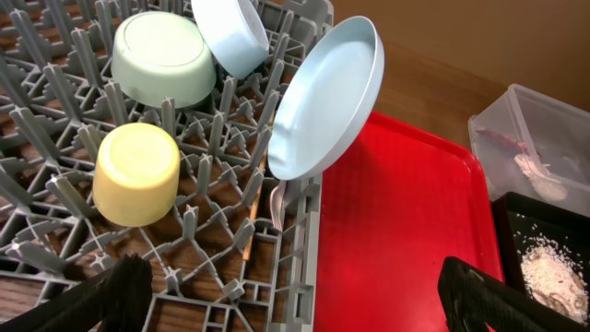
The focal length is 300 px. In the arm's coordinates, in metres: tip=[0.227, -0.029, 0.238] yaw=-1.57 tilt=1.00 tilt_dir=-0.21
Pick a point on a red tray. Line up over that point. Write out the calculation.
Red tray: at (407, 215)
Spot straight below the gripper: (218, 312)
Gap right in the picture ≈ 0.253 m
Gap up in the picture ≈ 0.134 m
Picture right, in the arm's axes = (cos(yaw), sin(yaw)) = (cos(-1.57), sin(-1.57)) = (0.001, -1.000)
Picture up, in the arm's axes = (-sin(yaw), cos(yaw)) = (1.000, 0.001)
Move = gap right × picture right + gap up × picture up = 0.253 × (0.001, -1.000) + 0.134 × (1.000, 0.001) = (0.134, -0.253) m
Goal = tip + move = (0.227, -0.029) + (0.134, -0.253) = (0.361, -0.282) m
Length of the move = √(0.134² + (-0.253)²) = 0.286 m
Lined up before moving (within 0.02 m)? 0.286 ≥ 0.02, so no
